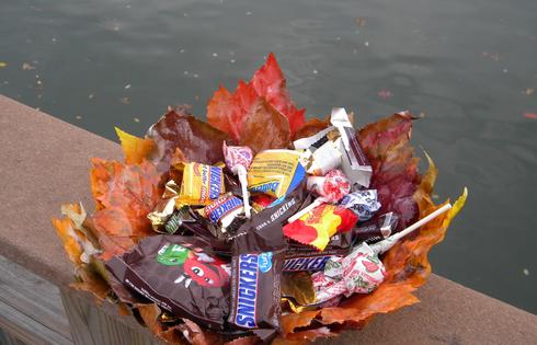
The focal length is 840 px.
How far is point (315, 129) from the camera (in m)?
0.576
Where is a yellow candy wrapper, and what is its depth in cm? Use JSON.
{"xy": [275, 172], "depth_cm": 53.3}
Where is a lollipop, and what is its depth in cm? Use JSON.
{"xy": [361, 266], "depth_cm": 48.0}
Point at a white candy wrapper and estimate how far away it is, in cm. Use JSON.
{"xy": [351, 149], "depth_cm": 54.2}
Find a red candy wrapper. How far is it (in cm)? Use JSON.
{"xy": [320, 225], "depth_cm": 50.2}
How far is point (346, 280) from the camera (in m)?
0.483
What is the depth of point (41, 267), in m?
0.577
